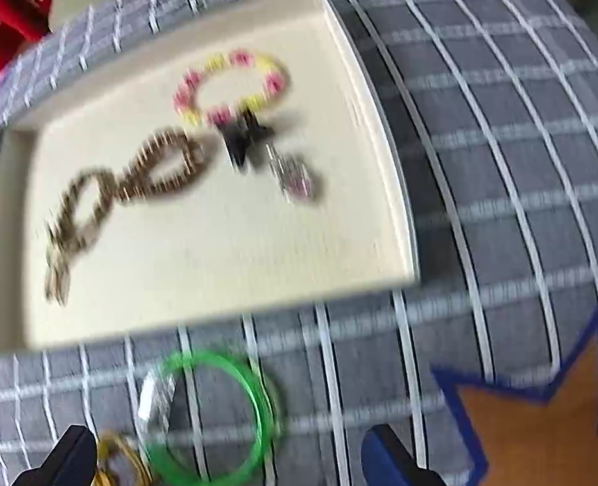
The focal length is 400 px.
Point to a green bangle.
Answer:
[212,422]

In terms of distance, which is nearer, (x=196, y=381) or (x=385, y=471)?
(x=385, y=471)

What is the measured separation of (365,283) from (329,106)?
10.7 cm

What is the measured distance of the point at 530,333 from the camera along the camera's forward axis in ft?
0.56

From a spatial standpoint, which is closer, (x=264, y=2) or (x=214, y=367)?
(x=214, y=367)

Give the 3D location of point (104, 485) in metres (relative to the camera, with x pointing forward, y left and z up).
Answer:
(0.188, 0.117, -0.147)

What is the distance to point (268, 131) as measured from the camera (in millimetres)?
228

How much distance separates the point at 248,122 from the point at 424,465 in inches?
7.94

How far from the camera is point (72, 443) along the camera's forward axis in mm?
78

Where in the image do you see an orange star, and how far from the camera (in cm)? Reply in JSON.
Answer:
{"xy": [552, 447], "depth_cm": 14.9}

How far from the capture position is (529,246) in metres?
0.18

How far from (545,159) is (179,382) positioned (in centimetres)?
24.6

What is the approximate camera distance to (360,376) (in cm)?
18.2

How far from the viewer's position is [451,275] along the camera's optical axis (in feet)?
0.61

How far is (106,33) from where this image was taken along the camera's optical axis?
31.4 centimetres

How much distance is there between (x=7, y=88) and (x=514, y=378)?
54.1 cm

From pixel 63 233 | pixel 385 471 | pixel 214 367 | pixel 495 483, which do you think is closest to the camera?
pixel 385 471

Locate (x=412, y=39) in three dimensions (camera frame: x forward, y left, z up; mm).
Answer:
(233, -80, 138)

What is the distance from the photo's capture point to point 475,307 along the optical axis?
0.18m
